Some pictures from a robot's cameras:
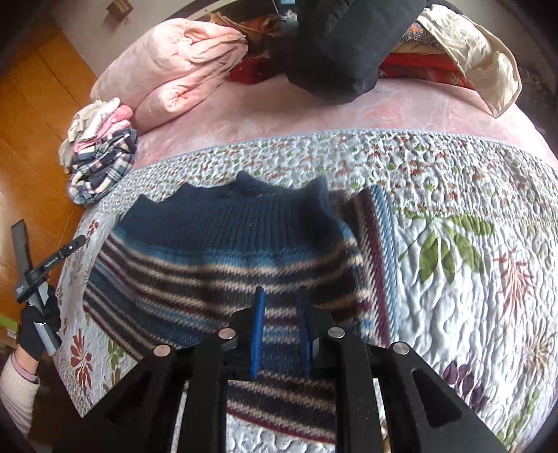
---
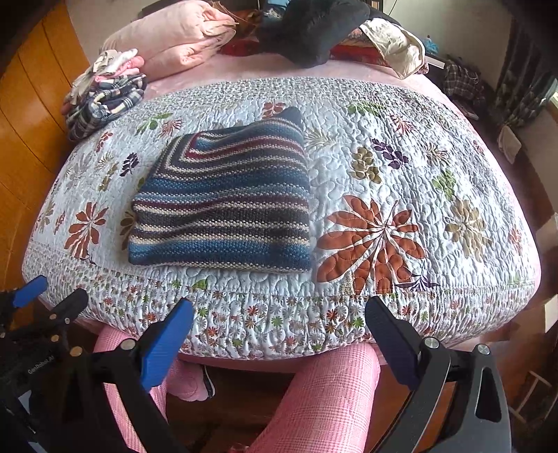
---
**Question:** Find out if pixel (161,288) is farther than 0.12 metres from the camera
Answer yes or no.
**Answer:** Yes

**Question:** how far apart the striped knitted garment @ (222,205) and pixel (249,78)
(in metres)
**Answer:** Around 0.574 metres

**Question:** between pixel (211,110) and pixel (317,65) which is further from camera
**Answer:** Pixel (317,65)

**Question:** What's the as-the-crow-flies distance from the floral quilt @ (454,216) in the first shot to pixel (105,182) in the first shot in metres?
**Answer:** Around 0.833 metres

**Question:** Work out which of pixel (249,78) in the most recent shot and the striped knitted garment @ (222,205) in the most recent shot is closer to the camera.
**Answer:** The striped knitted garment @ (222,205) in the most recent shot

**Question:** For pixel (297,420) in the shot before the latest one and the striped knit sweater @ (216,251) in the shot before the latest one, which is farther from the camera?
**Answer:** The striped knit sweater @ (216,251) in the shot before the latest one

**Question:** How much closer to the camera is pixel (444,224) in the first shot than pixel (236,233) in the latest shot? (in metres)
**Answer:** 0.074 metres

